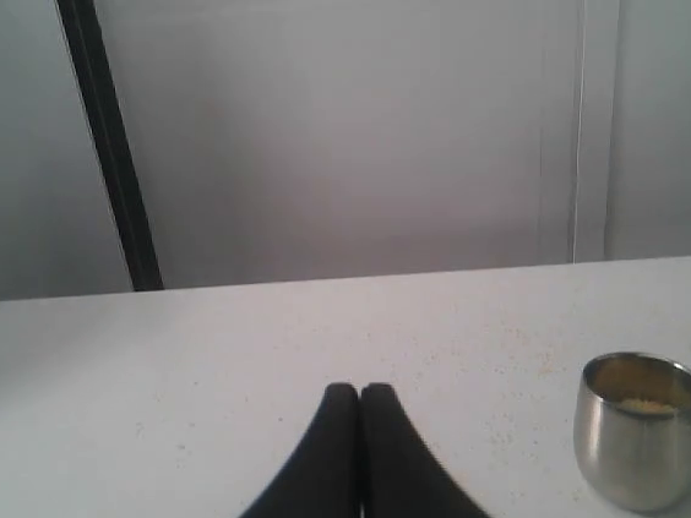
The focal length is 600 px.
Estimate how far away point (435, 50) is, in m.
1.014
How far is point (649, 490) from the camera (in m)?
0.346
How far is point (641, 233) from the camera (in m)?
1.136
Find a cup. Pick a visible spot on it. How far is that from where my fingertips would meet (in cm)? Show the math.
Where the fingertips would meet: at (358, 427), depth ≈ 12.0 cm
Cup: at (638, 427), depth ≈ 33.9 cm
Ahead = object depth - fingertip depth = 33.9 - 12.0 = 21.9 cm
Right of the fingertips ≈ 15.9 cm
Down from the fingertips ≈ 5.8 cm
Total distance = √(ahead² + right² + down²) = √(21.9² + 15.9² + 5.8²) = 27.7 cm
